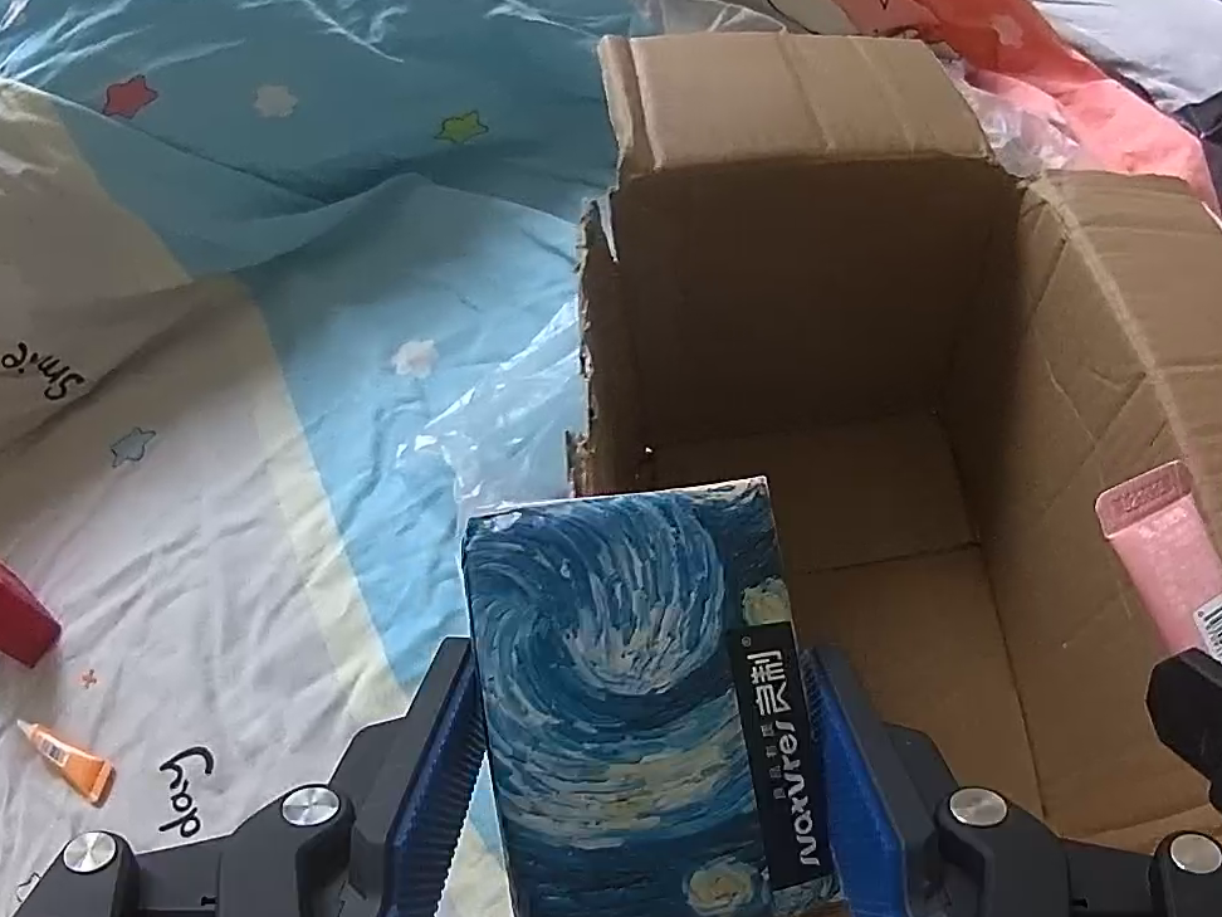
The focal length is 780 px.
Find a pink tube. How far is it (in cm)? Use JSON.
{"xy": [1155, 531], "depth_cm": 11.6}
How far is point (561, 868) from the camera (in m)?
0.092
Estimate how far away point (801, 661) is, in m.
0.104
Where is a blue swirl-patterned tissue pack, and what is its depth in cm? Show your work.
Pixel: (653, 746)
Edge pixels: (488, 736), (803, 690)
Size in the image = √((803 - 488)² + (736 - 690)²) = 318 px
Actual size ≈ 4.3 cm
Depth = focal length × actual size / size in the image = 780 × 4.3 / 318 = 10.5 cm
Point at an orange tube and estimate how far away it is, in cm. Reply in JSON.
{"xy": [87, 775], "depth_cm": 30.0}
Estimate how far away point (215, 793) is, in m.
0.302
